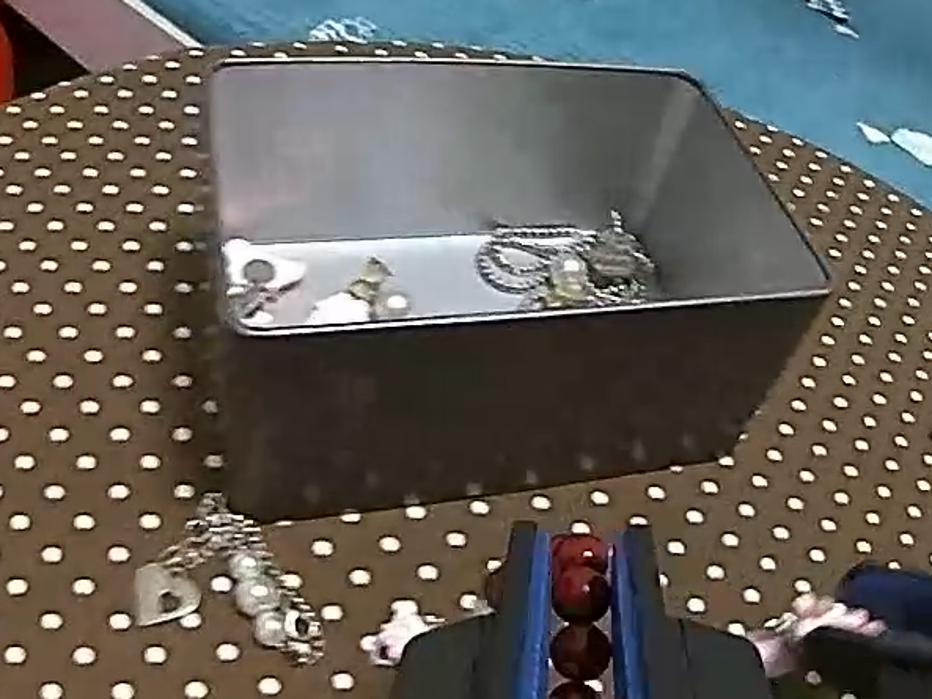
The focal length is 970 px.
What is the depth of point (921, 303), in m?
0.350
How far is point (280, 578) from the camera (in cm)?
20.9
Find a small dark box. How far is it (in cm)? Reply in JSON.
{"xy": [337, 161], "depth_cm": 26.3}
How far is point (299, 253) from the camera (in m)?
0.278
